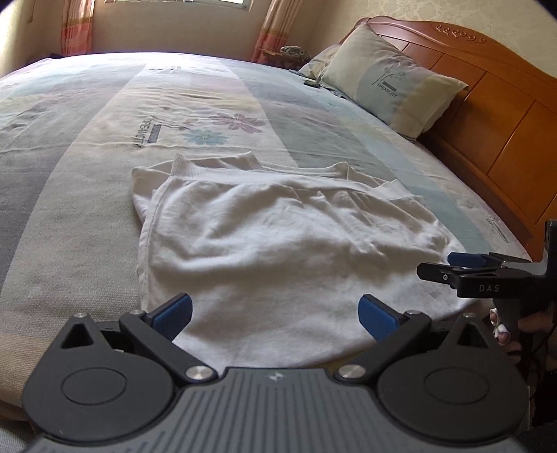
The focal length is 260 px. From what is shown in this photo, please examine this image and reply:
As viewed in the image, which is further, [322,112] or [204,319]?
[322,112]

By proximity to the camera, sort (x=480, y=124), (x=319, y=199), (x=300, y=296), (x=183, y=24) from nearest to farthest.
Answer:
(x=300, y=296)
(x=319, y=199)
(x=480, y=124)
(x=183, y=24)

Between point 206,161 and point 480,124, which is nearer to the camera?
point 206,161

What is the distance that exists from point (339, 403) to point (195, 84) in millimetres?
737

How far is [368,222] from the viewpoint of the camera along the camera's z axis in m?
0.31

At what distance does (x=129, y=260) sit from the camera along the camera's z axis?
189mm

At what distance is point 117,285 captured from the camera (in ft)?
0.56

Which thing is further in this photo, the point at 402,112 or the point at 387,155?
the point at 402,112

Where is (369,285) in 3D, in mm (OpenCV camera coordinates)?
(90, 48, 237)

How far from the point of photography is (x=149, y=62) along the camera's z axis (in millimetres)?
747

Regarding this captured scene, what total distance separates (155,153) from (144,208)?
0.13 metres

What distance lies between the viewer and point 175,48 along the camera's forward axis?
1803mm

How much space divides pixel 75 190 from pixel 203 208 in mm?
152

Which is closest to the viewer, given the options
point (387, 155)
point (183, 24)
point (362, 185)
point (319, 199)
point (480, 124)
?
point (319, 199)

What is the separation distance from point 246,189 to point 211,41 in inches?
96.05

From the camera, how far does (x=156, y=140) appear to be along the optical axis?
0.34 metres

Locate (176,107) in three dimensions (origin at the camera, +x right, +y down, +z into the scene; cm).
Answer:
(-20.0, -25.9, 45.3)

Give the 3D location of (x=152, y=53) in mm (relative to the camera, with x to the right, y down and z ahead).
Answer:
(-638, -942, 985)

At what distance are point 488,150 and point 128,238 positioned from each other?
3.428ft

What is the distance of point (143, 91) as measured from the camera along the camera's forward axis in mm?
476

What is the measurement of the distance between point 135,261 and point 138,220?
0.05 metres

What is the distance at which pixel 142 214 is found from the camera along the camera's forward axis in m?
0.21

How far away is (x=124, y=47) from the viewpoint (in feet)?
5.23
